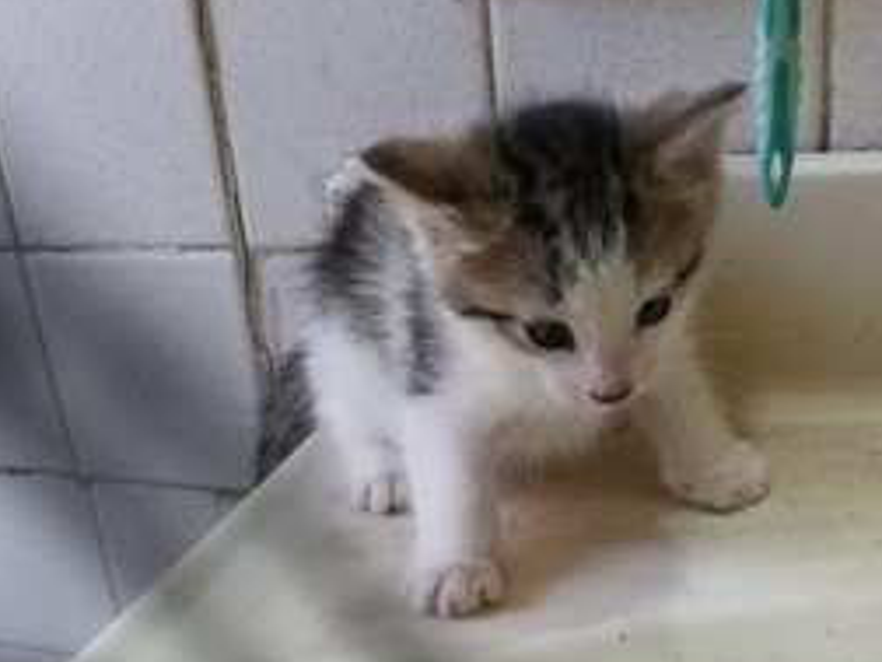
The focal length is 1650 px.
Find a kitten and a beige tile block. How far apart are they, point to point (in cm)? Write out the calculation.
Kitten: pixel (512, 323), depth ≈ 48.0 cm
Beige tile block: pixel (649, 29), depth ≈ 48.5 cm
Offset across the image ≈ 9.6 cm
Depth offset = 48.5 - 48.0 = 0.5 cm
Total distance = sqrt(offset across the image^2 + depth offset^2) = sqrt(9.6^2 + 0.5^2) = 9.6 cm
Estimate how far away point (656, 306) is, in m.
0.471
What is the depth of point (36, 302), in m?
0.619
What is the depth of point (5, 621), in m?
0.712
